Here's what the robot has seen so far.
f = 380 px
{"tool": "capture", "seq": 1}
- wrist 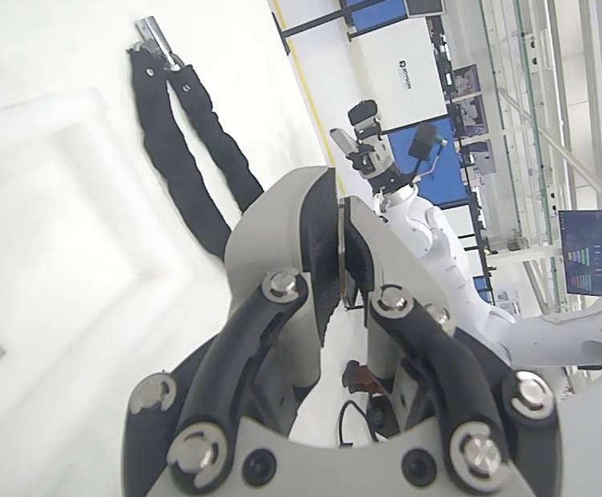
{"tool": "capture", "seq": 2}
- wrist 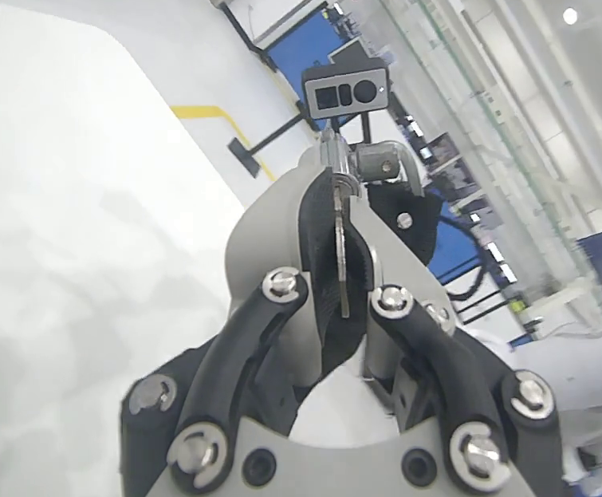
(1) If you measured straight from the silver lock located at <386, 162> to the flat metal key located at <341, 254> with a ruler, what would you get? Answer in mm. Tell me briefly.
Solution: roughly 117 mm
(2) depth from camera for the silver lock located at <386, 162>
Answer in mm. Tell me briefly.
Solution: The silver lock located at <386, 162> sits about 219 mm away.
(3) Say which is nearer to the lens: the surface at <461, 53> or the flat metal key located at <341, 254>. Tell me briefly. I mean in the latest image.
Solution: The closer one is the flat metal key located at <341, 254>.
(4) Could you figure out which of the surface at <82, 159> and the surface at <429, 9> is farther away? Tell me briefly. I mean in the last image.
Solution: My answer is the surface at <429, 9>.
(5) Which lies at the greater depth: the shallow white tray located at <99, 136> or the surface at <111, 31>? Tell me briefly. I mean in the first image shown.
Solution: Probably the surface at <111, 31>.
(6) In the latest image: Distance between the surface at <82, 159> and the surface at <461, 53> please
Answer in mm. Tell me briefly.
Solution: It's about 5035 mm.
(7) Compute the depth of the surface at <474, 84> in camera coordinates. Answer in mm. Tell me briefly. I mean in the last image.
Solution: 4419 mm or so.
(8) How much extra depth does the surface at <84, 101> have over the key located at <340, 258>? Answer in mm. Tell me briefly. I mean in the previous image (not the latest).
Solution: It's 172 mm deeper.
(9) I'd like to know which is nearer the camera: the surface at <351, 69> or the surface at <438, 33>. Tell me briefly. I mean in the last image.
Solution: It's the surface at <351, 69>.
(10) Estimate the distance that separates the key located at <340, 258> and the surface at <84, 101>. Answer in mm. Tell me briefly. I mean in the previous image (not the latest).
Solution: Best guess: 276 mm.
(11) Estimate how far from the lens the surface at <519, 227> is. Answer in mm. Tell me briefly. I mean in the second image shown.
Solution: Roughly 4836 mm.
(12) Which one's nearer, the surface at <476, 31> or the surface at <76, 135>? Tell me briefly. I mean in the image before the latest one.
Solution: Should be the surface at <76, 135>.
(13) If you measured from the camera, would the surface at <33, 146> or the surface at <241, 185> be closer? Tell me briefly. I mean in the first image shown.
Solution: The surface at <33, 146> is nearer the lens.
